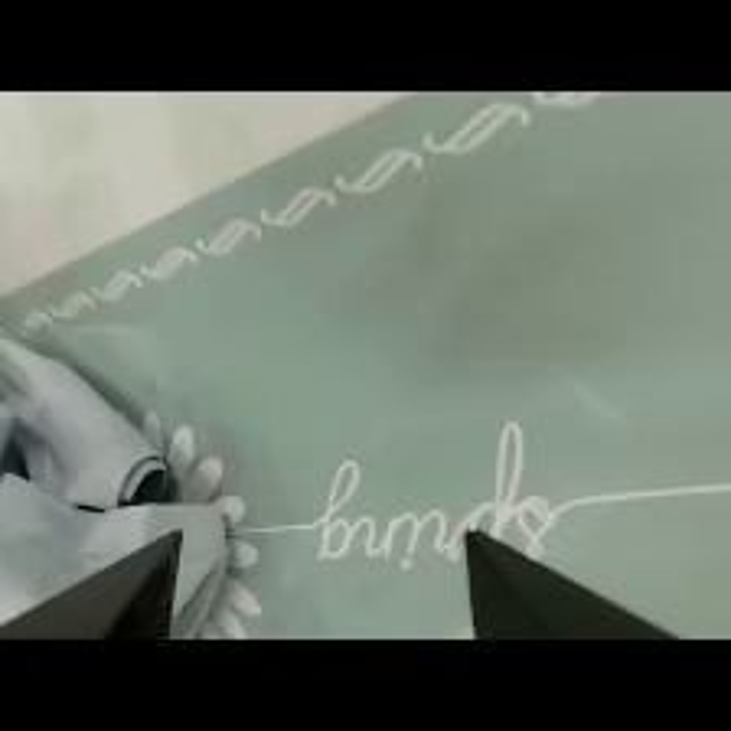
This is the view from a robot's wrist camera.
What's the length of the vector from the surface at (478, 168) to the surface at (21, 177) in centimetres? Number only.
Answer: 24.4
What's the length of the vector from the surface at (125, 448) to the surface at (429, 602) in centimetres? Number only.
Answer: 15.6
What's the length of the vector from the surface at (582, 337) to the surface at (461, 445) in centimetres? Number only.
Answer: 5.7
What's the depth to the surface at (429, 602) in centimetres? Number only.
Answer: 27.6
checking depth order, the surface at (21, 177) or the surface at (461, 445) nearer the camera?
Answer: surface at (461, 445)
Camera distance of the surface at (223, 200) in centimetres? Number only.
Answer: 29.6
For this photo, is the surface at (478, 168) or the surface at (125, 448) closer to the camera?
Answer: surface at (478, 168)
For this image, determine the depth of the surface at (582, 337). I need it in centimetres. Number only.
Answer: 22.1
